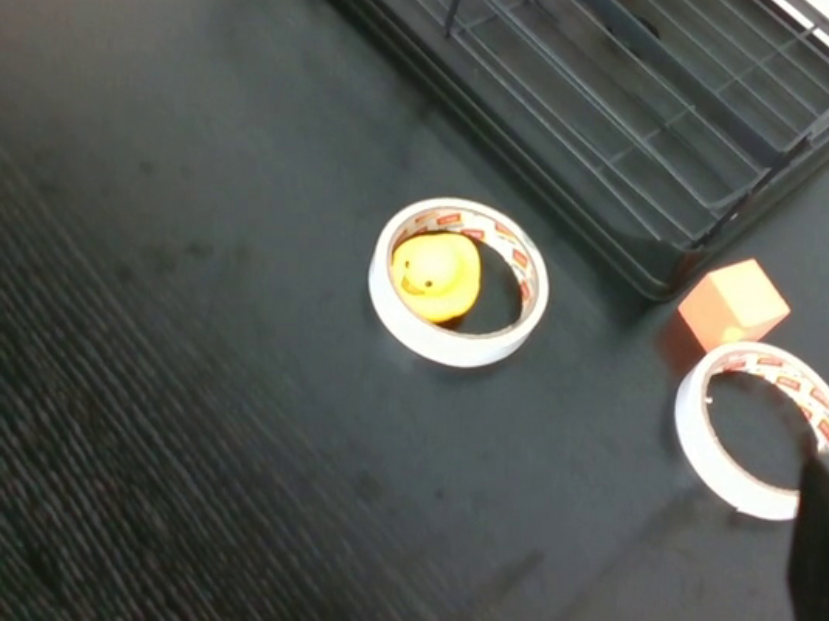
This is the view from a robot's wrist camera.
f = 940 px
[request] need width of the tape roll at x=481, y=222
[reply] approx. 9 cm
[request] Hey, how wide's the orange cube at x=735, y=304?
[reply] approx. 5 cm
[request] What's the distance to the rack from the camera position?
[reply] approx. 61 cm
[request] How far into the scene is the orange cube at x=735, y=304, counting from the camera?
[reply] approx. 51 cm
